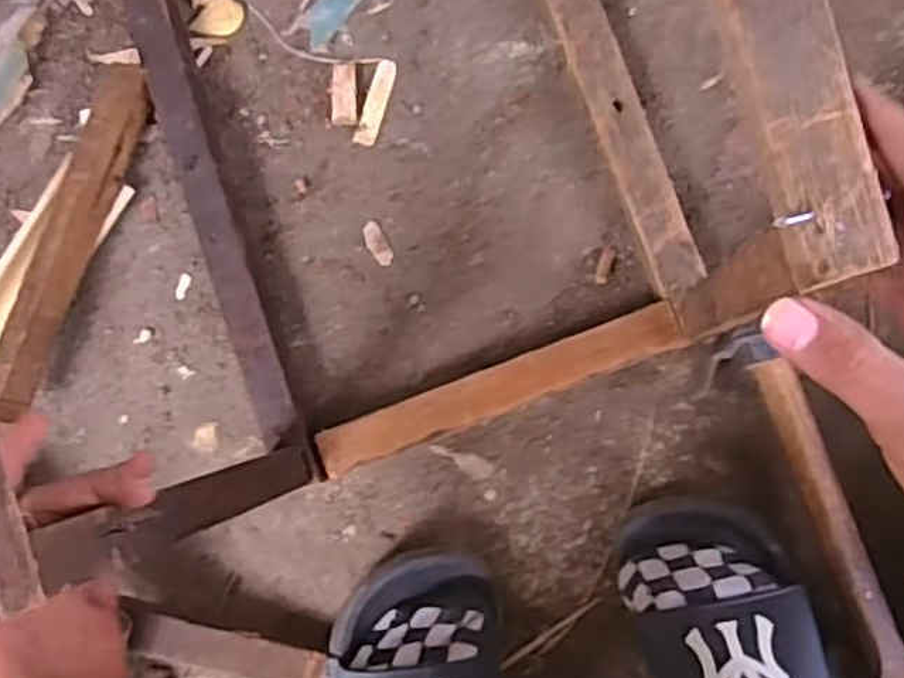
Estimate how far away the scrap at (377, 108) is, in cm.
58.7
